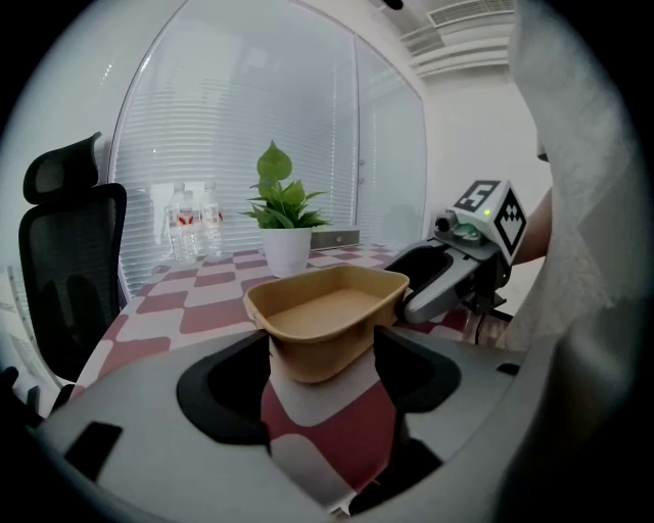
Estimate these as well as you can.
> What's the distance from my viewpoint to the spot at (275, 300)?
14 centimeters.
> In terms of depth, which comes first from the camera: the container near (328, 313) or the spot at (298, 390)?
The spot at (298, 390).
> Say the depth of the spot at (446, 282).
12 centimeters.
